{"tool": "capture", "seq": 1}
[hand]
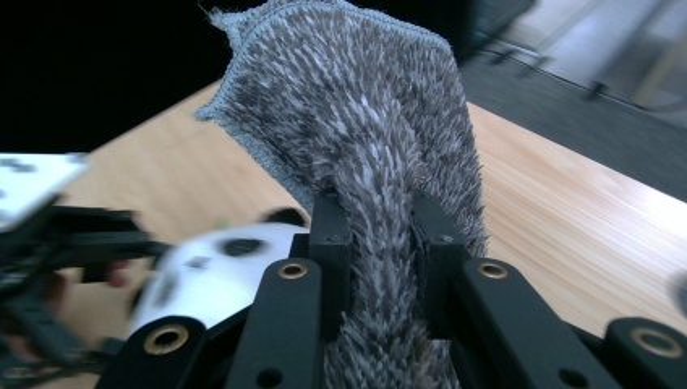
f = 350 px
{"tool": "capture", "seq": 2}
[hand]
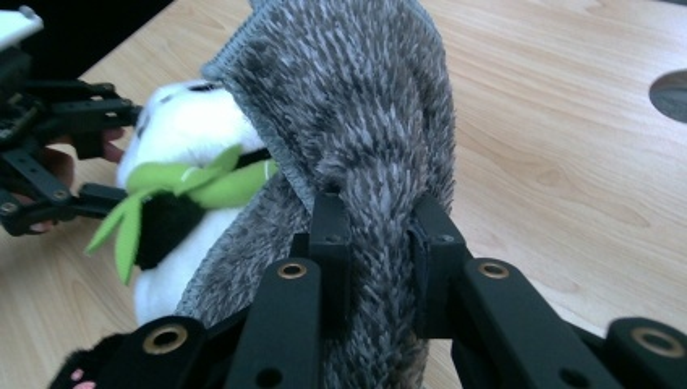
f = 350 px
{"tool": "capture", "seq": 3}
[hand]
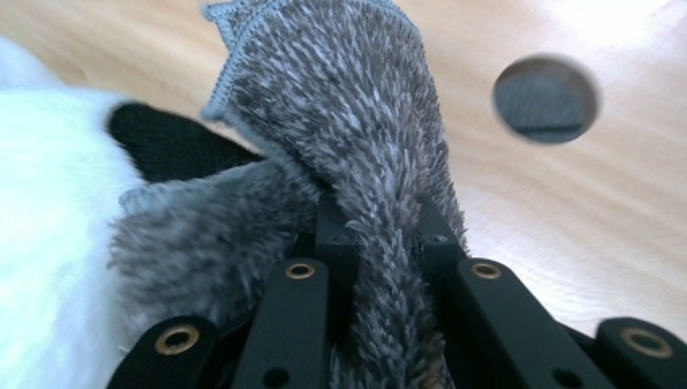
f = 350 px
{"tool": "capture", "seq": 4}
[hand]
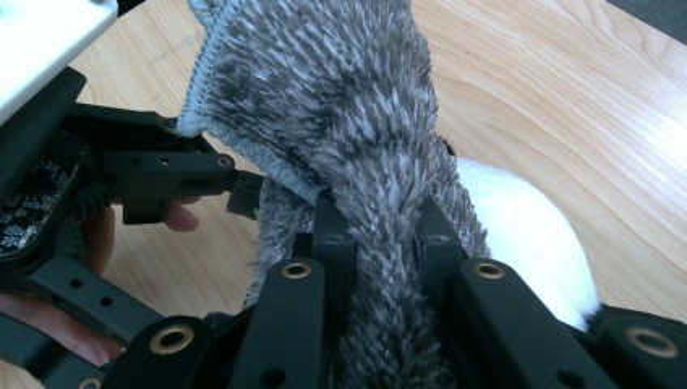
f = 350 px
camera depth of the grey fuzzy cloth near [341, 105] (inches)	3.5
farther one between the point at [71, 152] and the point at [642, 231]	point at [642, 231]
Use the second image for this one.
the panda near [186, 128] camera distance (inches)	7.2
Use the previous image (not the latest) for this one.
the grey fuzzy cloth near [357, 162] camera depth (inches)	3.4
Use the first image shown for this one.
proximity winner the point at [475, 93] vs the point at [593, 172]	point at [593, 172]
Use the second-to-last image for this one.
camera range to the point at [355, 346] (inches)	3.0
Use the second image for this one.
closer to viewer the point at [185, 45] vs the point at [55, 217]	point at [55, 217]
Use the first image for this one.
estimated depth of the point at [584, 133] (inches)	48.3
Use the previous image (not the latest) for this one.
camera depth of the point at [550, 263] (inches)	6.1
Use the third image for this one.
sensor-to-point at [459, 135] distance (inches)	7.0
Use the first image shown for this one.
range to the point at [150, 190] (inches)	14.9
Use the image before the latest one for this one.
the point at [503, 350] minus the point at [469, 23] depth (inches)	-5.6
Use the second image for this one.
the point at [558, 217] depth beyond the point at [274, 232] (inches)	4.4
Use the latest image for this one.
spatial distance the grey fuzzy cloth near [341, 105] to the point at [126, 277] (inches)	8.2
